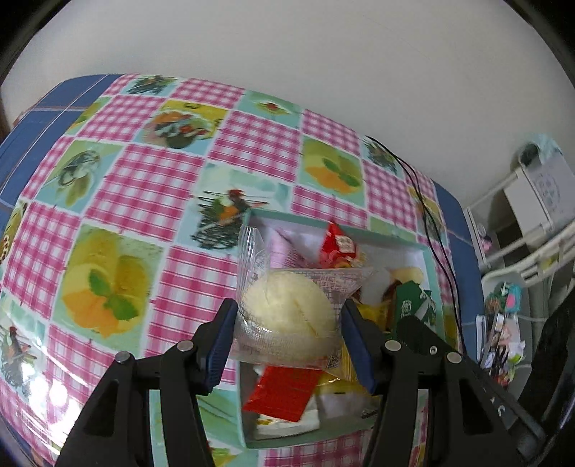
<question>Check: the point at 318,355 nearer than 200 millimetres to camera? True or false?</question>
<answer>True.</answer>
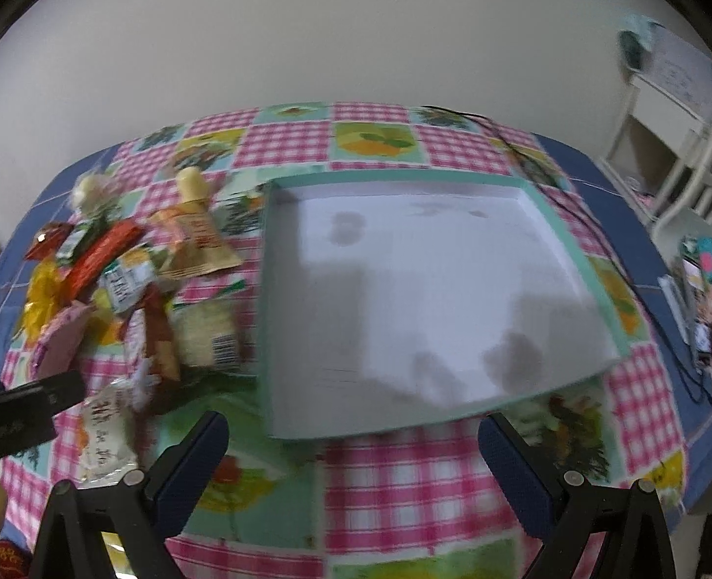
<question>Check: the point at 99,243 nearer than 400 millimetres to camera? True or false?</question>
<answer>True.</answer>
